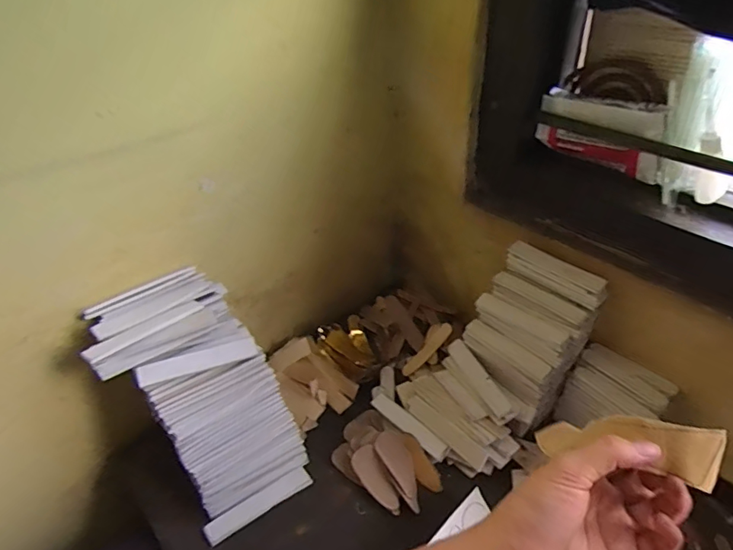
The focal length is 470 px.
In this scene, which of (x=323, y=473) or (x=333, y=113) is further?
(x=333, y=113)

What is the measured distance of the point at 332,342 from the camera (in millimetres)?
616

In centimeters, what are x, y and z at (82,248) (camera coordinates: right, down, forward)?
(-26.3, -2.4, 44.7)

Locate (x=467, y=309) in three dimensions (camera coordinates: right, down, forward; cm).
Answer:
(14.3, 4.8, 65.9)

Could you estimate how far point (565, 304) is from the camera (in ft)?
1.595

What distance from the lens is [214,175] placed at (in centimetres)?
49.1

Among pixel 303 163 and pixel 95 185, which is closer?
pixel 95 185

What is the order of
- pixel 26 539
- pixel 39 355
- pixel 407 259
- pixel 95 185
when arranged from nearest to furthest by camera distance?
pixel 95 185, pixel 39 355, pixel 26 539, pixel 407 259

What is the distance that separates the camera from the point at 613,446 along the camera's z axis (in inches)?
10.46

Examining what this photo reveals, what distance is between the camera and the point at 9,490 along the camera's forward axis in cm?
51.0

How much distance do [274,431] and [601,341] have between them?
366mm

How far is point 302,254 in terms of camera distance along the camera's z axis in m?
0.625

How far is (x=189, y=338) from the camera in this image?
471 millimetres

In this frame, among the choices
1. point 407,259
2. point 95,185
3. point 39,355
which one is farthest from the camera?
point 407,259

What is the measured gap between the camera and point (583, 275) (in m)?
0.472

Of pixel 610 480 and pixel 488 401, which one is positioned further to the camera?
pixel 488 401

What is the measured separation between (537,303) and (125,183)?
426 millimetres

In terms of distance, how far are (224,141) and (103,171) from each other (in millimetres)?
114

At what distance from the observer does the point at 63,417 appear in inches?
20.34

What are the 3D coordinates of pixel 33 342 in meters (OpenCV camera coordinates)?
(-0.315, 0.064, 0.459)

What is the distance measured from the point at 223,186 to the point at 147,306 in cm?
14.4

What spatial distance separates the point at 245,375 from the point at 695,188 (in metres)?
0.470

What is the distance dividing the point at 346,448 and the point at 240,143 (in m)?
0.348
